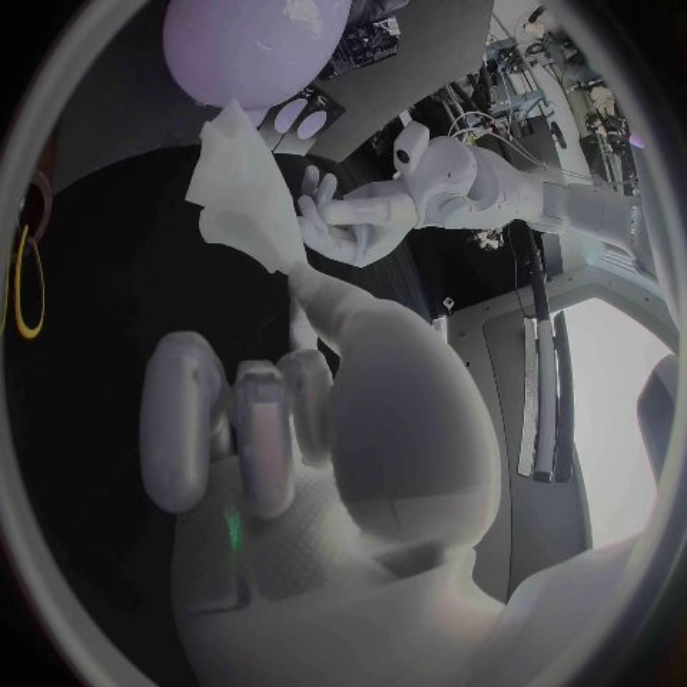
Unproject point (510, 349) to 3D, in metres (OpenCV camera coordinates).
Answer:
(1.893, 0.068, 1.623)

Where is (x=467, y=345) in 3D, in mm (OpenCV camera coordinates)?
(1651, 34, 2147)

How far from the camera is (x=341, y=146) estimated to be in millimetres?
506

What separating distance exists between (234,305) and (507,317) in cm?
294.6

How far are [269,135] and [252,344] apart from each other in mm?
434

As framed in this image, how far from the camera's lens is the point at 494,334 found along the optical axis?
1943 millimetres

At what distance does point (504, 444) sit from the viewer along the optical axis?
3.514 ft

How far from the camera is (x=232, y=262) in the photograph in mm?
510

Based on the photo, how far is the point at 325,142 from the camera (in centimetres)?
44.5

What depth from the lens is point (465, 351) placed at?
82.12 inches

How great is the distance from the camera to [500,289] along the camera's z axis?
2.322 metres

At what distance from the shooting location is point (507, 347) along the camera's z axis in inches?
65.89

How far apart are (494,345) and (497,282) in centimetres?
108.8

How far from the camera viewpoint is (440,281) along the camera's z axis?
276.8 centimetres

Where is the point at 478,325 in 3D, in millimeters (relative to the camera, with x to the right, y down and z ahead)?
(1948, -186, 2256)

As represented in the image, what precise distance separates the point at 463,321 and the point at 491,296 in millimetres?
633
